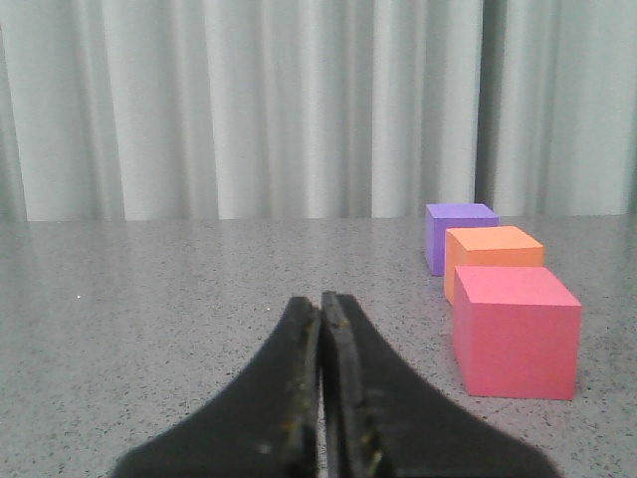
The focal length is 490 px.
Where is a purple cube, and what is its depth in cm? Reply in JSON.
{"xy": [443, 216], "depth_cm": 47.0}
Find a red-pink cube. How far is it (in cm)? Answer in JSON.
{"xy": [516, 316], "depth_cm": 27.5}
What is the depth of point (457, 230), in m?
0.412
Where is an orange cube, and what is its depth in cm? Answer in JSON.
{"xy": [503, 244], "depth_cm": 37.2}
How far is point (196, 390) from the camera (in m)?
0.304
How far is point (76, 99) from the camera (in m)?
0.716
